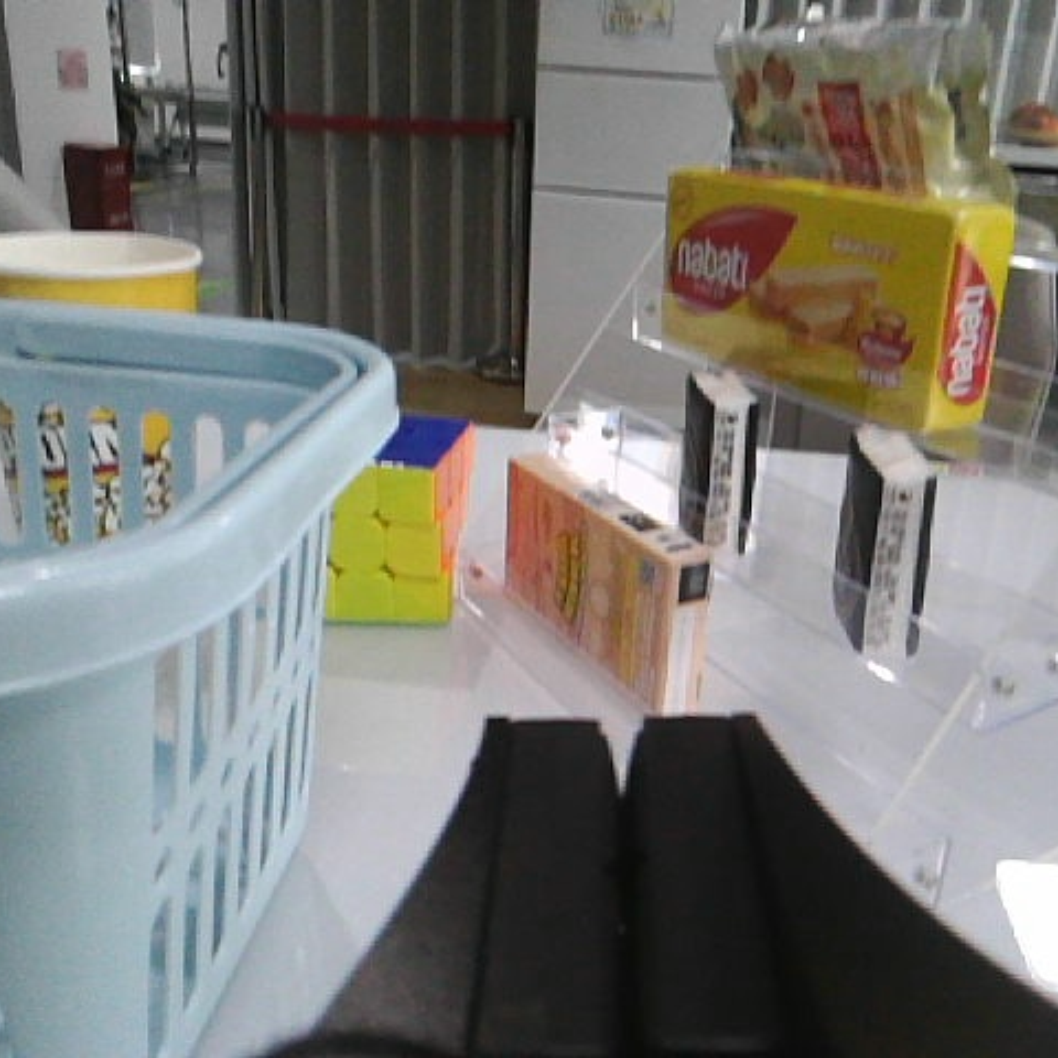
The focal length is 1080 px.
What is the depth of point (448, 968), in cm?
7.7
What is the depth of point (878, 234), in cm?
46.2
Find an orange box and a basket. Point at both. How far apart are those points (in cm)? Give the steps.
Orange box: pixel (851, 296), depth ≈ 48.0 cm
Basket: pixel (111, 673), depth ≈ 21.4 cm
Gap across the image ≈ 24.1 cm
Depth gap = 48.0 - 21.4 = 26.6 cm
Total distance = √(gap across the image² + depth gap²) = √(24.1² + 26.6²) = 35.9 cm
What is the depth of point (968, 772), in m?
0.490
